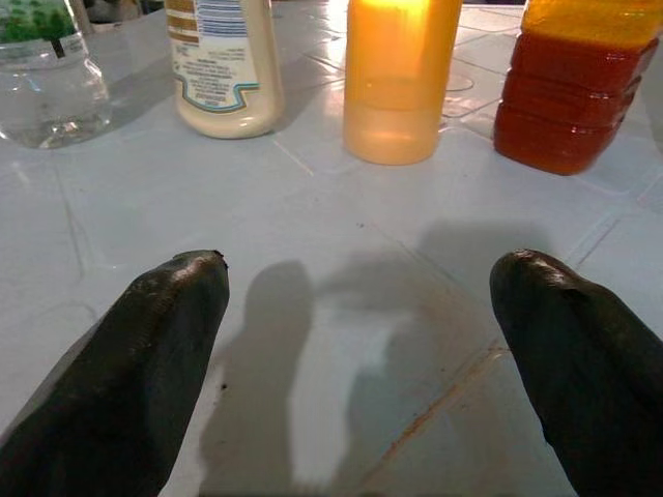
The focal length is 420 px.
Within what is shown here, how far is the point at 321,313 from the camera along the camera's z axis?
0.14 m

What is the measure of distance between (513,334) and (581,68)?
0.501 ft

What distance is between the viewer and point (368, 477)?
3.91 inches

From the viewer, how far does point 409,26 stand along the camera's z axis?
0.583ft

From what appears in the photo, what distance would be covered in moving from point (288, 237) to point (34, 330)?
0.293 ft

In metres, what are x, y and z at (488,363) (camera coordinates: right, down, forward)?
(0.045, 0.034, 0.124)

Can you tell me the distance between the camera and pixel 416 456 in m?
0.10

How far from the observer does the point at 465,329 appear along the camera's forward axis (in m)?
0.13

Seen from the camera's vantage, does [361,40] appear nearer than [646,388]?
No

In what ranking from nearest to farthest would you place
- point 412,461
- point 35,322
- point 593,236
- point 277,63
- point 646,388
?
point 646,388 < point 412,461 < point 35,322 < point 593,236 < point 277,63

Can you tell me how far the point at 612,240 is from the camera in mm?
172

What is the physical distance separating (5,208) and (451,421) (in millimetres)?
199

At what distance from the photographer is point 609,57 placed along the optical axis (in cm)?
17.8

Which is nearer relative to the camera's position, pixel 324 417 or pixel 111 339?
pixel 111 339

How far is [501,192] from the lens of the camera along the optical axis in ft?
0.66

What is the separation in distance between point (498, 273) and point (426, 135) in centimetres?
12.9

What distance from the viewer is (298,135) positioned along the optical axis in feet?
0.80

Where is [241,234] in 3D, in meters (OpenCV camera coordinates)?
(-0.037, -0.005, 0.170)

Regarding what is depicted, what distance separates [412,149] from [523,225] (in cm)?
6.7

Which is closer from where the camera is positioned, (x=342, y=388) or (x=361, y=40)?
(x=342, y=388)

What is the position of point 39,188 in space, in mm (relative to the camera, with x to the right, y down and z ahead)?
(-139, -28, 197)

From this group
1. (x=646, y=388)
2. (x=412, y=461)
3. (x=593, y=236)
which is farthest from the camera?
(x=593, y=236)

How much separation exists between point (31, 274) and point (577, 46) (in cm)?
23.7
